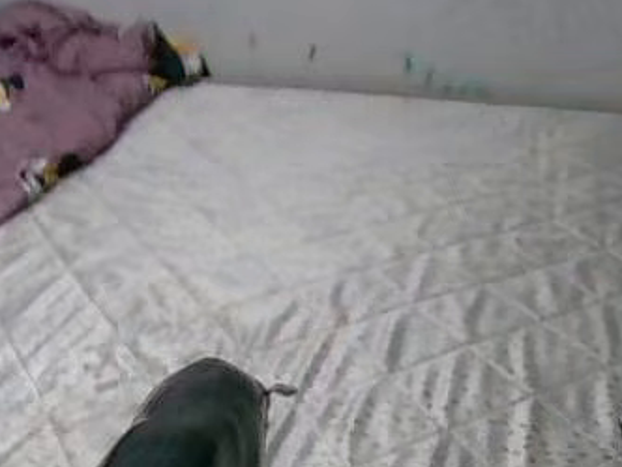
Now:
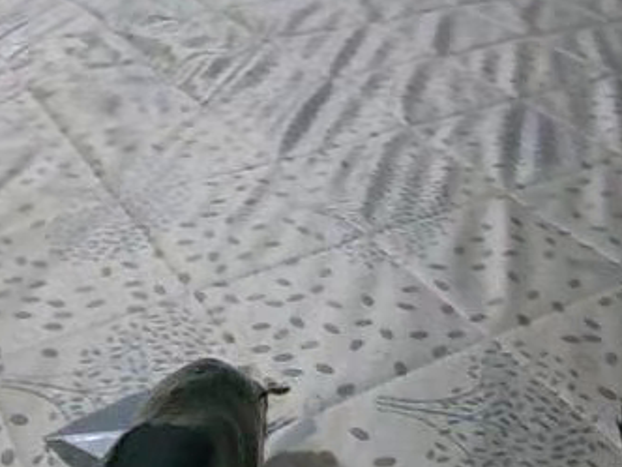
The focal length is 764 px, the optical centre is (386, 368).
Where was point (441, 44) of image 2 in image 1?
[392, 358]
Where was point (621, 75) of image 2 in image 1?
[538, 396]
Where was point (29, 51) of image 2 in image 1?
[53, 371]
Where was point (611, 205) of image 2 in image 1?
out of view
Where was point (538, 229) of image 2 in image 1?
out of view
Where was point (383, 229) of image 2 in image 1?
out of view
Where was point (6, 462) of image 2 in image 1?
out of view
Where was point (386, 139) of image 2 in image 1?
out of view
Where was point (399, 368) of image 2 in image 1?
out of view
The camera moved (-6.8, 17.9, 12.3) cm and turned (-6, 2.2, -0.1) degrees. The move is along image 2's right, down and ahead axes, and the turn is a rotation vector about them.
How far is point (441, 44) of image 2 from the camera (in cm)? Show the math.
In image 1: (392, 358)
Lens distortion: small
With the camera's turn undone = (392, 358) rotated by (6, -2.2, 0.1) degrees = (363, 278)
Disparity in y = 278 - 44 = 234 px
Pixels from centre = 278 - 368 = -90 px
Depth = (focal length * move down - pixels from centre * move ahead) / disparity = (764 * 17.9 - (-90) * 12.3) / 234 = (13675.6 - (-1107)) / 234 = 14782.6 / 234 = 63.2 cm
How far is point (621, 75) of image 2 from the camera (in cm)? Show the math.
In image 1: (538, 396)
Lens distortion: small
With the camera's turn undone = (538, 396) rotated by (6, -2.2, 0.1) degrees = (508, 316)
Disparity in y = 316 - 75 = 241 px
Pixels from centre = 316 - 368 = -52 px
Depth = (focal length * move down - pixels from centre * move ahead) / disparity = (764 * 17.9 - (-52) * 12.3) / 241 = (13675.6 - (-639.6)) / 241 = 14315.2 / 241 = 59.4 cm
